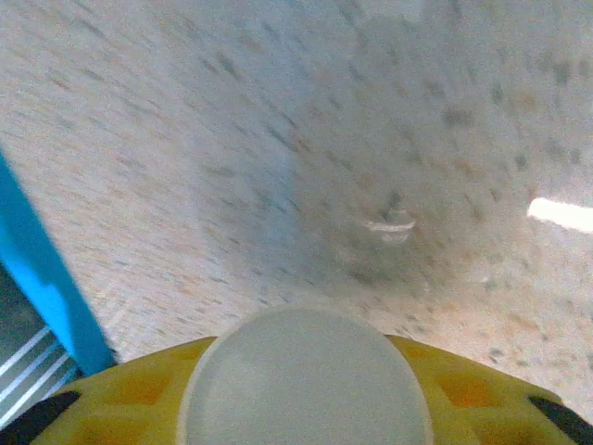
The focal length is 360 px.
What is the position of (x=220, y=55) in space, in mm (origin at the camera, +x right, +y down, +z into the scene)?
(-16, -34, 74)

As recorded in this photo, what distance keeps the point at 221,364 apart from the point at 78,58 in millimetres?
81

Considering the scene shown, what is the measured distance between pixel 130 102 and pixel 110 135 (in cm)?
1.5

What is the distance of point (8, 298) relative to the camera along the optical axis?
8.96 inches

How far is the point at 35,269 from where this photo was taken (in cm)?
22.6

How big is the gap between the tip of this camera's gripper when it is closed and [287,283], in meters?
0.025

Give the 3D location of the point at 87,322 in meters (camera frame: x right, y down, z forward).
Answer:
(-0.156, 0.075, 0.267)

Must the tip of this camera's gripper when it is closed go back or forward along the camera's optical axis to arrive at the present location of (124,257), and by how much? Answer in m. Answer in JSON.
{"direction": "forward", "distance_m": 0.045}

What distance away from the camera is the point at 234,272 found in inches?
4.65

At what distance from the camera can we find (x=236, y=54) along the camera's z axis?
7.3 centimetres

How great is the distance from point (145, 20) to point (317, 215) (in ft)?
0.188

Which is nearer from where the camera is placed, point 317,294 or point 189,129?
point 189,129

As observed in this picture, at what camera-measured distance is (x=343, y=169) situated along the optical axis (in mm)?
80

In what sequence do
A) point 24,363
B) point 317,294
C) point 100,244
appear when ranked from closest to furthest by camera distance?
point 317,294
point 100,244
point 24,363

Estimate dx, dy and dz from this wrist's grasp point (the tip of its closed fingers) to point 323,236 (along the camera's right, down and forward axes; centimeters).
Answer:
(0.6, -3.0, 0.1)

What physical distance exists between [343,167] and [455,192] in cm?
2.4

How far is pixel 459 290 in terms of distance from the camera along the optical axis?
0.089 metres

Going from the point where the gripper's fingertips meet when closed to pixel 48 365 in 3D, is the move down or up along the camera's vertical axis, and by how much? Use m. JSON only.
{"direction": "down", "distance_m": 0.071}

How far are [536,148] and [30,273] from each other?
0.885 feet

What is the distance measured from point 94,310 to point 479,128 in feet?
0.622

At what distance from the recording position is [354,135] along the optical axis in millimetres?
74

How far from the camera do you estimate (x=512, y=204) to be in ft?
0.232

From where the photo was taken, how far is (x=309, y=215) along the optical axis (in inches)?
3.61

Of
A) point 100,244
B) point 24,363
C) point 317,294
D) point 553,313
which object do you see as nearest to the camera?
point 553,313

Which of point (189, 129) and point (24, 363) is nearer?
point (189, 129)

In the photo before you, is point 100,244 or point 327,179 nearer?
point 327,179

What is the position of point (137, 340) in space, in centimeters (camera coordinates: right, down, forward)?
(-8.2, 6.1, 18.6)
